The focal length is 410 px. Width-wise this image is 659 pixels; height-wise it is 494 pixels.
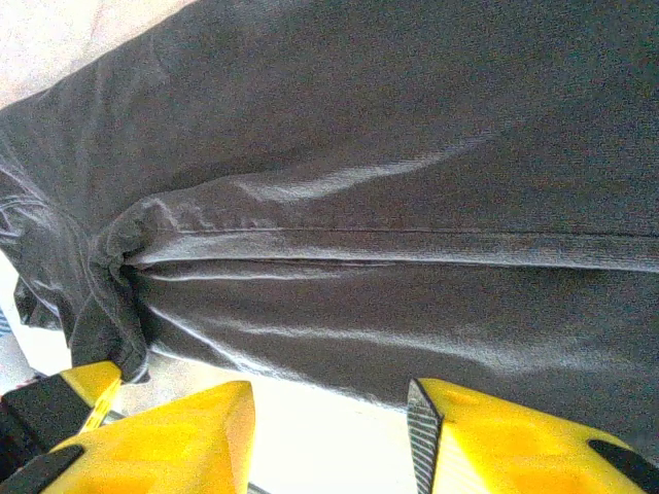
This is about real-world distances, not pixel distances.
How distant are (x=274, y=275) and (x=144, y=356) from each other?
0.546ft

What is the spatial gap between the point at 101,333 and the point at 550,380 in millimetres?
308

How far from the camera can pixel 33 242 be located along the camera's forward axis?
383 millimetres

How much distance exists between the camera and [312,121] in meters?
0.18

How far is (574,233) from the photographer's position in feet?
0.48

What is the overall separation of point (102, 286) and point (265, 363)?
0.14 meters

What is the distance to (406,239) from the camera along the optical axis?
0.592 feet

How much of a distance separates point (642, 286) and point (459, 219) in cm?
6.7

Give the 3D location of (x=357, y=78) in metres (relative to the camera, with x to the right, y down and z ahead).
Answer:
(0.014, -0.070, 0.166)

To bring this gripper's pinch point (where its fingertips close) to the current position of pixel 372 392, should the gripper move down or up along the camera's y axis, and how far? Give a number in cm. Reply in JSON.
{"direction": "down", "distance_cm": 4.2}

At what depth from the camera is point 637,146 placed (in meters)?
0.13

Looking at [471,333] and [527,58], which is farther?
[471,333]

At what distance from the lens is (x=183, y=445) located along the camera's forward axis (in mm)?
70

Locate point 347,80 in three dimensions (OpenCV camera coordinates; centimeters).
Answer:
(1.0, -7.0, 16.9)

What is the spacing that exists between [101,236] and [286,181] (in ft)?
0.49

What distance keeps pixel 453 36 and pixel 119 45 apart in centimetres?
19.5

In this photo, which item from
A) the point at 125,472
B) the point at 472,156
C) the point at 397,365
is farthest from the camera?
the point at 397,365

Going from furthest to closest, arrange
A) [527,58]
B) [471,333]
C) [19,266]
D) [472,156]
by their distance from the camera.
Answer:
[19,266] > [471,333] > [472,156] > [527,58]

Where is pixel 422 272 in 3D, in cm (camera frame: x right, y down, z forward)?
(4.3, 1.1, 17.9)

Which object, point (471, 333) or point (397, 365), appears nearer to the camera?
point (471, 333)

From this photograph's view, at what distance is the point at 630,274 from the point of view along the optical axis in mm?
142

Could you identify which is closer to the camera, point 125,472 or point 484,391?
point 125,472

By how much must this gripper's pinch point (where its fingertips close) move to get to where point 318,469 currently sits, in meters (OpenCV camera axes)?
(-0.006, 0.131, 0.209)

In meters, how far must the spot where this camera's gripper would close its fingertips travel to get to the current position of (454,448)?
0.04

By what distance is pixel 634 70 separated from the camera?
0.397 ft

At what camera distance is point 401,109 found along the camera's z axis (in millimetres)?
161

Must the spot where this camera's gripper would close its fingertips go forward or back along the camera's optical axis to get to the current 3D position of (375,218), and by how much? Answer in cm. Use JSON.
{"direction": "forward", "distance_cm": 9.2}
